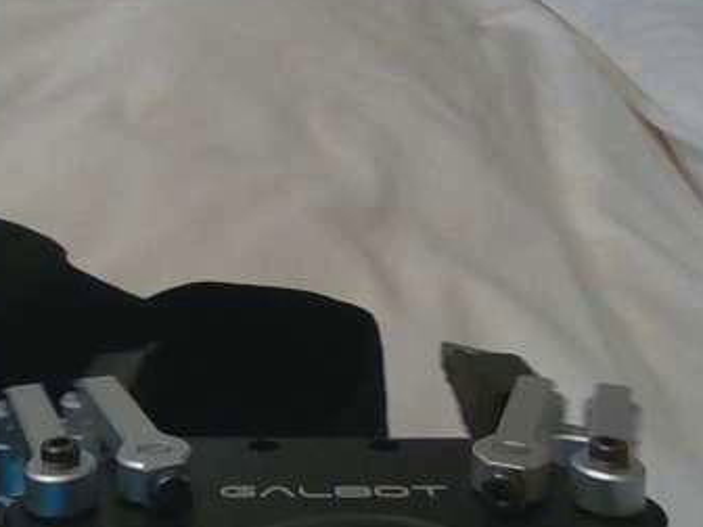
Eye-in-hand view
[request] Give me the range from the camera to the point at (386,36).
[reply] 56.3 centimeters
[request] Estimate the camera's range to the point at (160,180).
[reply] 33.2 centimeters
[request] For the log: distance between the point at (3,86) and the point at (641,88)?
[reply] 47.7 centimeters
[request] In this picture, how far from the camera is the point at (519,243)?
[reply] 39.6 centimeters
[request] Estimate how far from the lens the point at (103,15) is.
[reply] 44.9 centimeters
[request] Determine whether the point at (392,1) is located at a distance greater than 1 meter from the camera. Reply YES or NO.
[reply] NO
